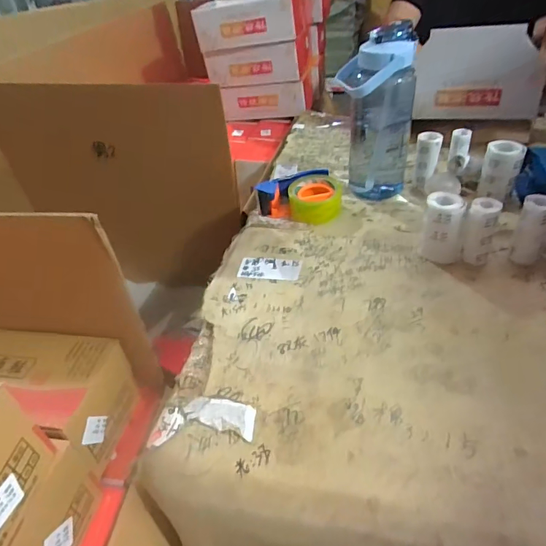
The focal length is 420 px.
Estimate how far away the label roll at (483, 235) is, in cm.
63.6
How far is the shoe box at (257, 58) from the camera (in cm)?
137.5
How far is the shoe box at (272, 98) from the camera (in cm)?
142.0
